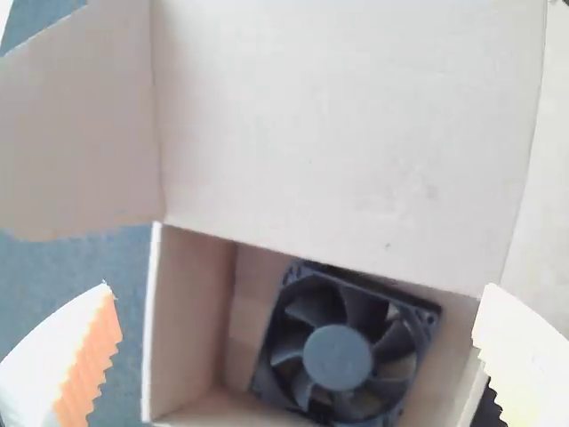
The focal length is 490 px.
Which object has the greater depth, the spot at pixel (60, 229) or the black square cooling fan @ (343, 351)? Use a full sentence.
Answer:
Between the spot at pixel (60, 229) and the black square cooling fan @ (343, 351), the object deeper in the scene is the black square cooling fan @ (343, 351).
What is the true 3D distance from the spot at pixel (52, 76) to the black square cooling fan @ (343, 351), in centimeters? Use a full sentence.
Answer:
A string stretched from the spot at pixel (52, 76) to the black square cooling fan @ (343, 351) would measure 21.2 cm.
Is the spot at pixel (457, 171) nearer to the camera than the spot at pixel (232, 361), or the other way round? Use a full sentence.
Answer:
Checking the spot at pixel (232, 361) against the spot at pixel (457, 171), the one with less depth is the spot at pixel (457, 171).
how much further is the spot at pixel (74, 288) than the spot at pixel (290, 390) from the cam
(Unit: centimeters) Use a full sentence.
Answer:
The range offset of the spot at pixel (74, 288) beyond the spot at pixel (290, 390) is 9.7 cm.
Order the spot at pixel (302, 299) and the spot at pixel (52, 76) by distance to the camera: which is closest? Use a full sentence.
Answer:
Between the spot at pixel (302, 299) and the spot at pixel (52, 76), the one closer to the camera is the spot at pixel (52, 76).
